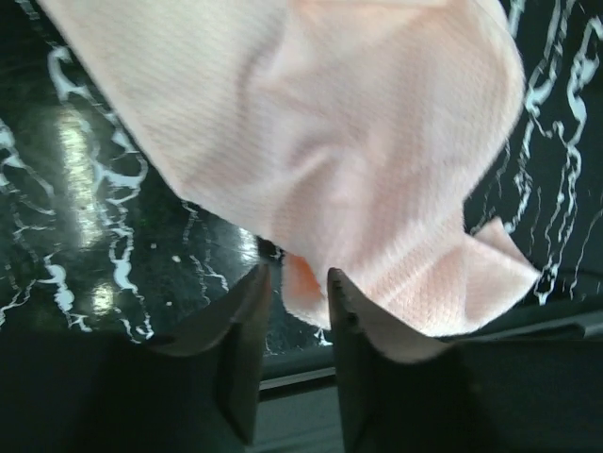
Distance, please: fingertips to the pink towel located at [335, 126]. Answer in mm. Just the number. Answer: 102
